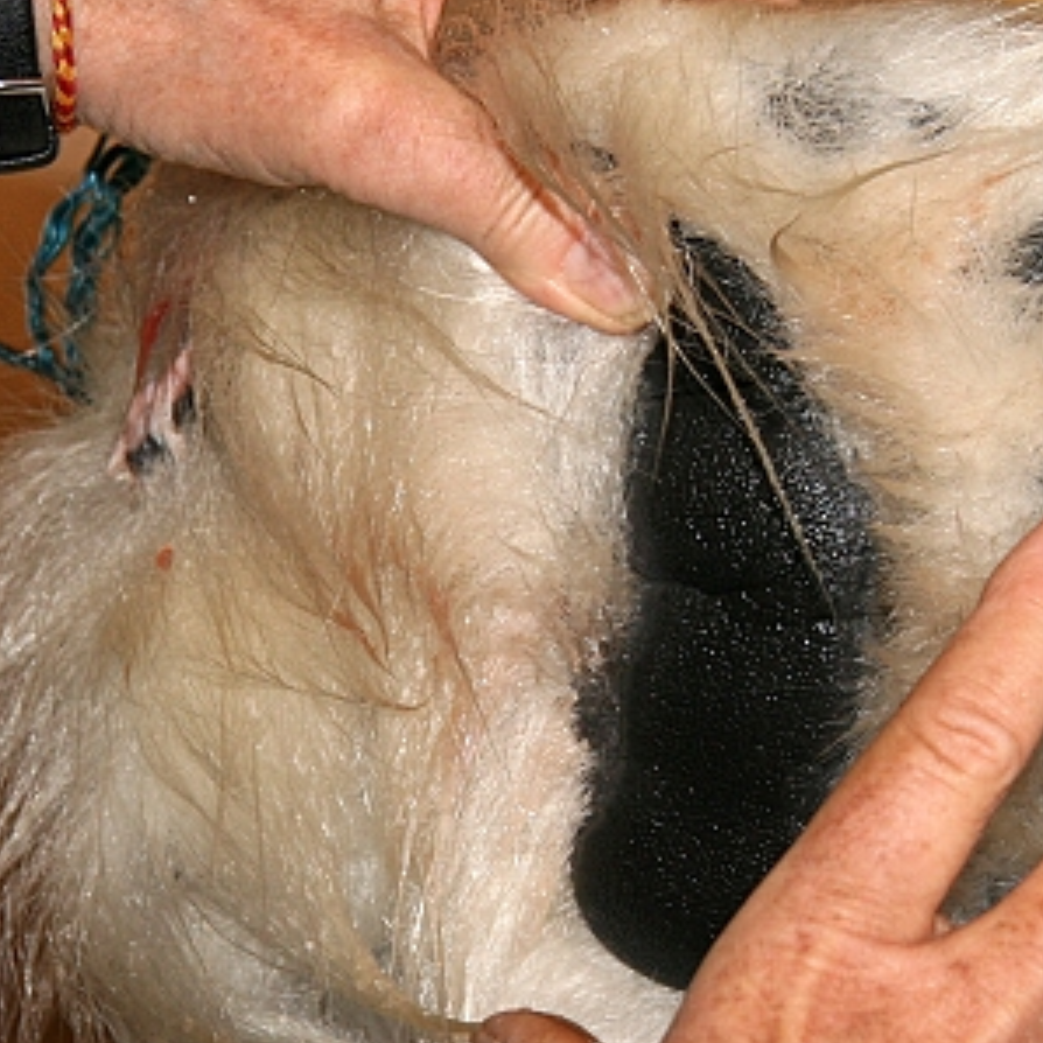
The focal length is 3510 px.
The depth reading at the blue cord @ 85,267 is 65.4 centimeters.
